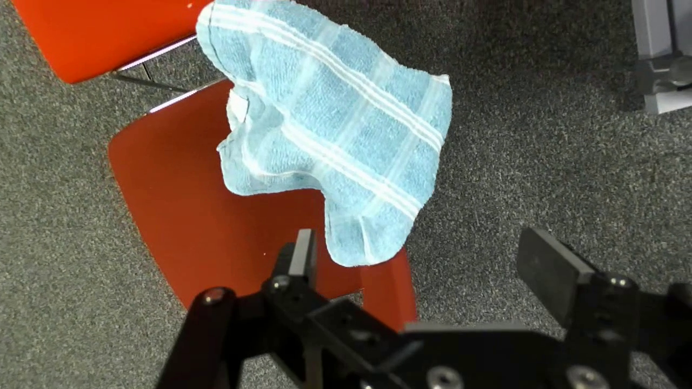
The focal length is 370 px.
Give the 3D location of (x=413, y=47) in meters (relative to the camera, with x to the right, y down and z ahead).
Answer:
(0.189, -0.378, 0.956)

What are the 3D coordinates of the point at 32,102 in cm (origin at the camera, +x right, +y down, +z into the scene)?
(-99.0, -29.5, 119.0)

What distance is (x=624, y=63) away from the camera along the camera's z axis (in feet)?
2.907

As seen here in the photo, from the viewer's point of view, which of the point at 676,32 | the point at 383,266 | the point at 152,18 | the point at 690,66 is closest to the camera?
the point at 383,266

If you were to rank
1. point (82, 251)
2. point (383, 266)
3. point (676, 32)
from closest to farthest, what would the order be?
point (383, 266) → point (676, 32) → point (82, 251)

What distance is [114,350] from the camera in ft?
4.610

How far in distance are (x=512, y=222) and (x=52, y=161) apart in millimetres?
1464

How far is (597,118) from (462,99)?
33.1 cm

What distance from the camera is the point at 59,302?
1.389 metres

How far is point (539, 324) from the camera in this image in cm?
108.9

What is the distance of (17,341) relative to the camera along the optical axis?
1.478 metres

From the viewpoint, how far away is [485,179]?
3.315ft

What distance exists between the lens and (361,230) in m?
0.318

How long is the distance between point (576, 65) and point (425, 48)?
14.35 inches

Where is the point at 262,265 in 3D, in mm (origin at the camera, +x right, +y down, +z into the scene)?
(-144, 131, 683)

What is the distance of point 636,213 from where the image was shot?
96.8 centimetres

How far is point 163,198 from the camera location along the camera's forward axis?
68.6 cm

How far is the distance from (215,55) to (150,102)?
980 mm

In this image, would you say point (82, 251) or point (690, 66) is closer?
point (690, 66)

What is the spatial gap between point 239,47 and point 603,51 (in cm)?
96.3

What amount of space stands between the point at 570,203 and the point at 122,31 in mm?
1083

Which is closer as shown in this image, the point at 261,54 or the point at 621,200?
the point at 261,54

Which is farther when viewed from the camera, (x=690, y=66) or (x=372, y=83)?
(x=690, y=66)
